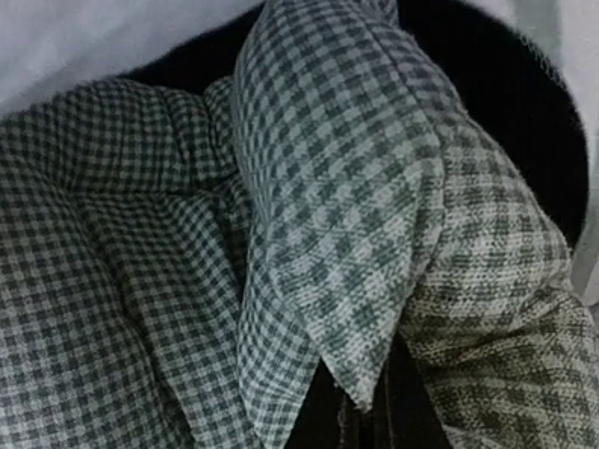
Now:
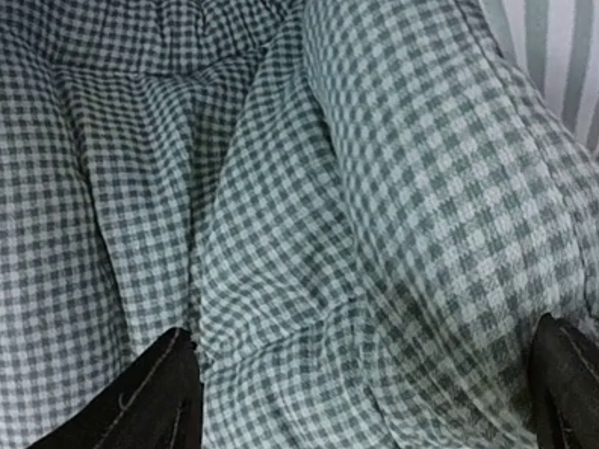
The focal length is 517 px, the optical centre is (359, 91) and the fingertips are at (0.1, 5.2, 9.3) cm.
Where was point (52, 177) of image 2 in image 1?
[104, 333]
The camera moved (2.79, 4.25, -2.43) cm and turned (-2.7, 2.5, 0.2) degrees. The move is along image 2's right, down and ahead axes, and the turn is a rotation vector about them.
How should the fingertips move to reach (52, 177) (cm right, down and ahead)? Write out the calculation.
Match in image 1: (104, 333)
Lens distortion: too large to triangulate
Depth by eye ~ 18.1 cm
Right of the camera ~ -12.4 cm
Down from the camera ~ 3.5 cm
From the fingertips = (right, down, depth) - fingertips = (-12.4, 3.5, 18.1) - (0.1, 5.2, 9.3) = (-12.5, -1.7, 8.8) cm
Between the fingers? no
